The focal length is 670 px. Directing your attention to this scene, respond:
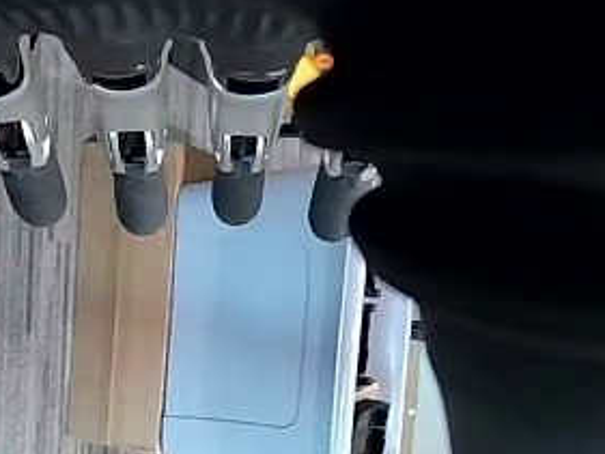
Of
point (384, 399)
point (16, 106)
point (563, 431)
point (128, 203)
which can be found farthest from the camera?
point (384, 399)

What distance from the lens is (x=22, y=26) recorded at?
0.301 feet

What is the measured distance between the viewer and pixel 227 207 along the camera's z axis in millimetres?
195

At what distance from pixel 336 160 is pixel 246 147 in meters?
0.022

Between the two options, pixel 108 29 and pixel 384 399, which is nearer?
pixel 108 29

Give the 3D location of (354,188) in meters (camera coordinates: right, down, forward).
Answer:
(0.012, -0.009, 0.174)

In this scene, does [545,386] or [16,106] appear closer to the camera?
[545,386]

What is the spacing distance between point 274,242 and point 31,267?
1.021 feet

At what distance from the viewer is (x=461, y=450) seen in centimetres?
7.2

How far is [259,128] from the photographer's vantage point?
0.537ft

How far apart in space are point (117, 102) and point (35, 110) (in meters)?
0.018

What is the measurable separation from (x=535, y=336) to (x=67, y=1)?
0.065 meters

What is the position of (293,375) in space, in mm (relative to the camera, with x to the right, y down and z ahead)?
(-8, 174, 789)

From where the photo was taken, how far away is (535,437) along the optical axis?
0.206ft

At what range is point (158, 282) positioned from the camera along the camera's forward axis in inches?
34.15

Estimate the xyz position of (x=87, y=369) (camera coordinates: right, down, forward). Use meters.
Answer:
(-0.296, 0.192, 0.885)

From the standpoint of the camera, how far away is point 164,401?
0.847 metres

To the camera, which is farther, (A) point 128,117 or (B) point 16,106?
(A) point 128,117

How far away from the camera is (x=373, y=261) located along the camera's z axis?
0.247ft

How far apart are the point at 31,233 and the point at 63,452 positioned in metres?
0.314

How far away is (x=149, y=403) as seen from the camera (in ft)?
2.790

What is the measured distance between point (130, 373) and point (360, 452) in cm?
33.2

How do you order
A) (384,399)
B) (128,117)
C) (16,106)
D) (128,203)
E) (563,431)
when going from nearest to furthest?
(563,431)
(16,106)
(128,117)
(128,203)
(384,399)
